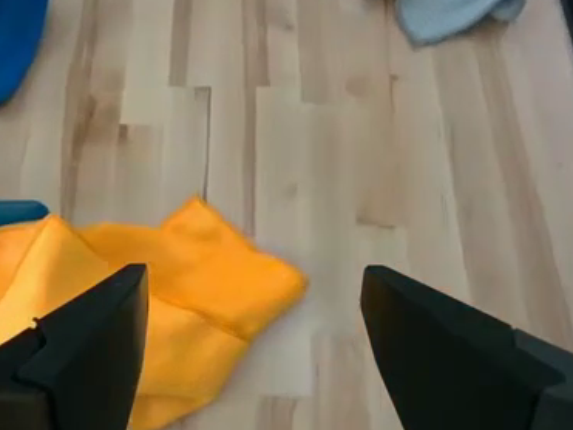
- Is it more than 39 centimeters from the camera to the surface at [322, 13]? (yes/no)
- Yes.
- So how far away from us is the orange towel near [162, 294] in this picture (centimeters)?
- 38.8 centimeters.
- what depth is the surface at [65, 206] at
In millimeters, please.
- 429 millimeters.
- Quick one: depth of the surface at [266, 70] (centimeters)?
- 49.8 centimeters.
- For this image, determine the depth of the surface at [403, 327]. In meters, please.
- 0.092 meters.
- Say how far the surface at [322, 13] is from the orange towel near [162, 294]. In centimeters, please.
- 33.6 centimeters.
